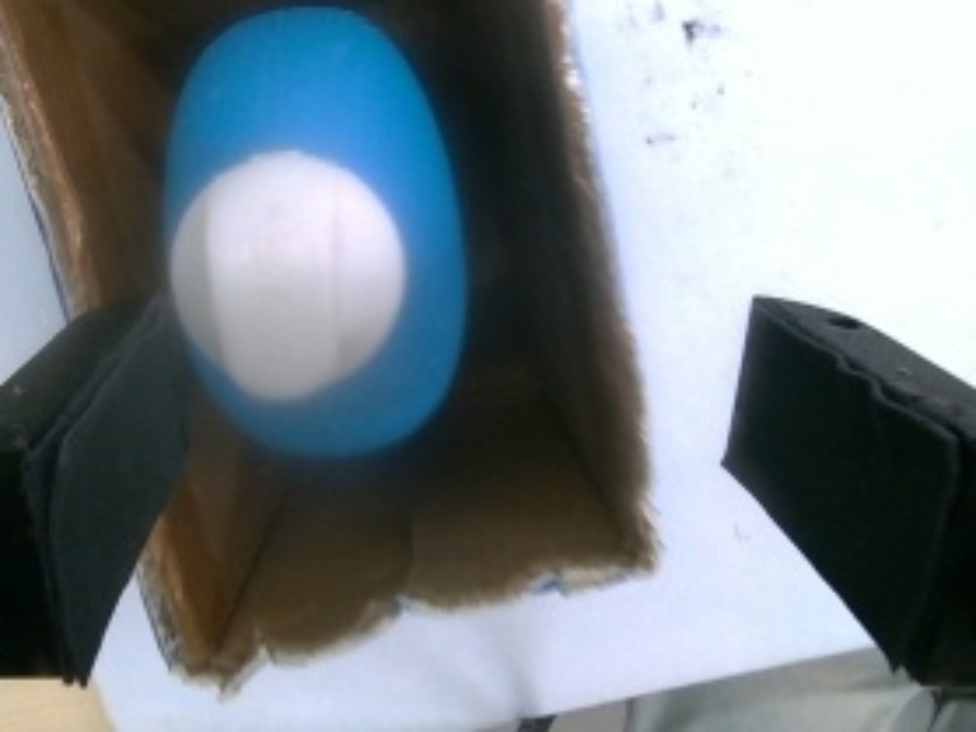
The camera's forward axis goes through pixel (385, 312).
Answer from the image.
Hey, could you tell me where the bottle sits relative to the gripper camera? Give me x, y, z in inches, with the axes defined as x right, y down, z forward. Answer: (0.3, -0.6, 4.9)
